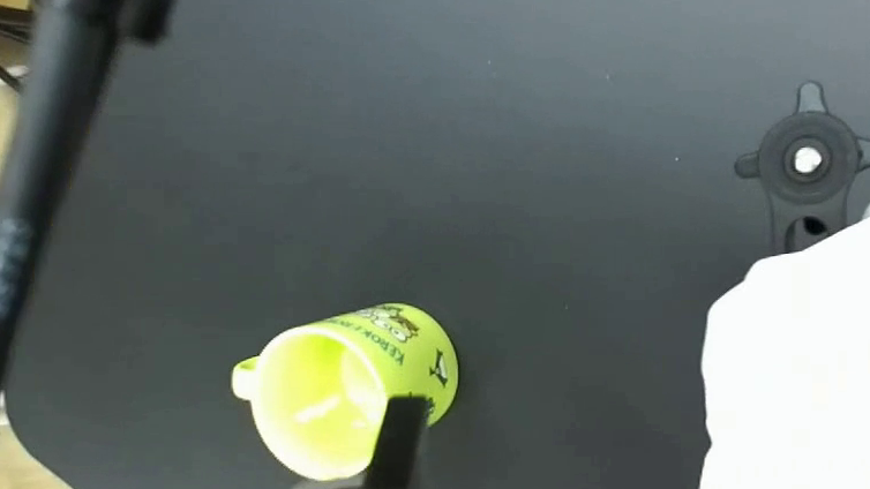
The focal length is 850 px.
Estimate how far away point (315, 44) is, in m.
0.528
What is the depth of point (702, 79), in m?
0.449
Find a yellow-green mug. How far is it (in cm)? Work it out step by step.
Pixel: (319, 409)
Endpoints: (263, 440), (437, 324)
Apparent span = sqrt((437 - 263)**2 + (440 - 324)**2) = 209 px
Physical span ~ 12.2 cm
Depth = focal length * physical span / apparent span = 850 * 12.2 / 209 = 49.6 cm
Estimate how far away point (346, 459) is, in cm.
46.9
